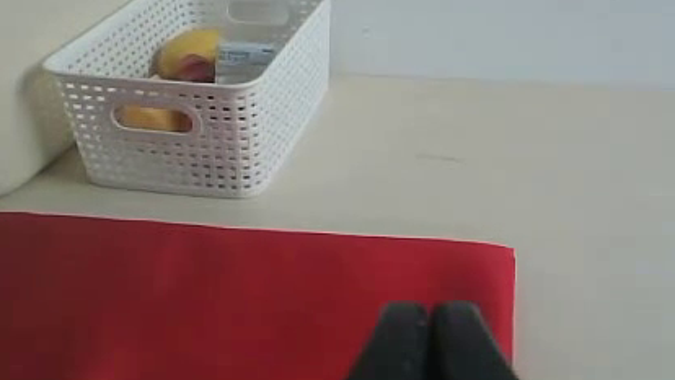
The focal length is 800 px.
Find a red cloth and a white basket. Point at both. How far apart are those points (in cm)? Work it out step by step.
Red cloth: at (110, 374), depth: about 39.8 cm
White basket: at (248, 124), depth: about 51.7 cm
Offset in the image plane: about 13.1 cm
Depth offset = 51.7 - 39.8 = 11.9 cm
Distance = sqrt(offset in the image plane^2 + depth offset^2) = sqrt(13.1^2 + 11.9^2) = 17.7 cm
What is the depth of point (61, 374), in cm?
39.8
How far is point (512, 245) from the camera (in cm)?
50.2
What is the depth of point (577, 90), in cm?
69.6
